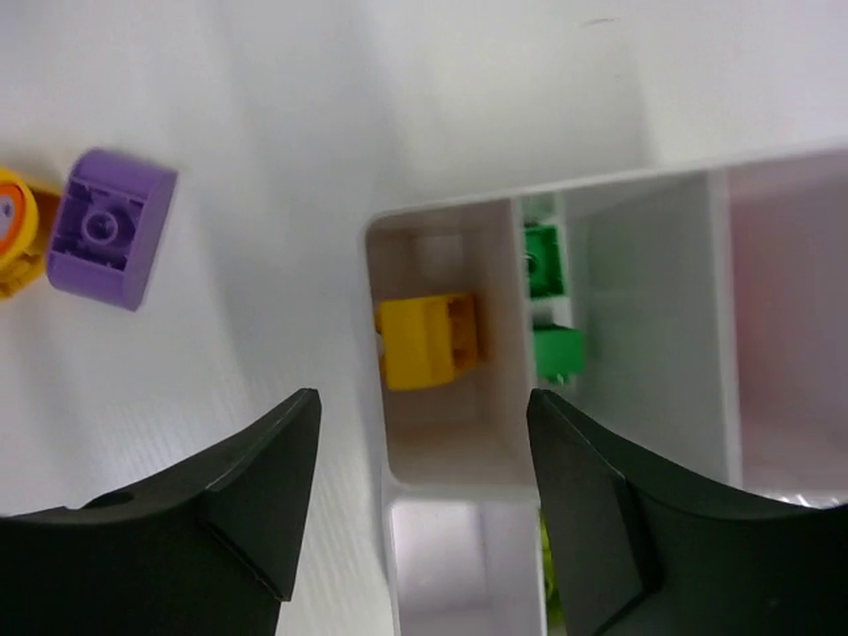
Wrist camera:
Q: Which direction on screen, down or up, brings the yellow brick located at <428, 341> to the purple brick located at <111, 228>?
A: up
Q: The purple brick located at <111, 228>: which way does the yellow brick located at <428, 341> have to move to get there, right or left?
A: left
